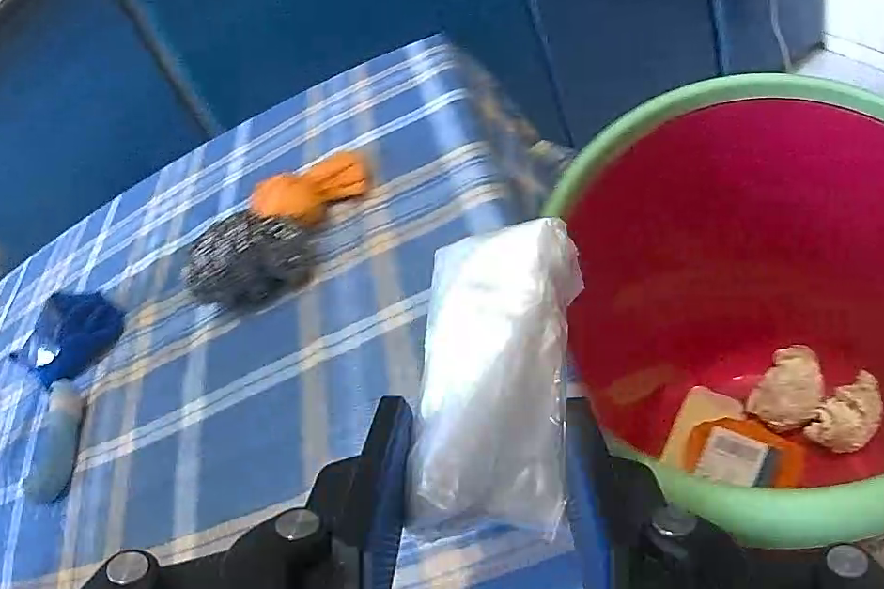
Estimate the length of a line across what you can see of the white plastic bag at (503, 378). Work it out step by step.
Real size ≈ 2.8 cm
Opposite edges: (424, 372), (565, 383)
Size in pixels = √((565 - 424)² + (383 - 372)²) = 141 px
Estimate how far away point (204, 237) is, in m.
0.25
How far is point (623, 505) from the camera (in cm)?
8.3
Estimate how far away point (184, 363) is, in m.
0.26
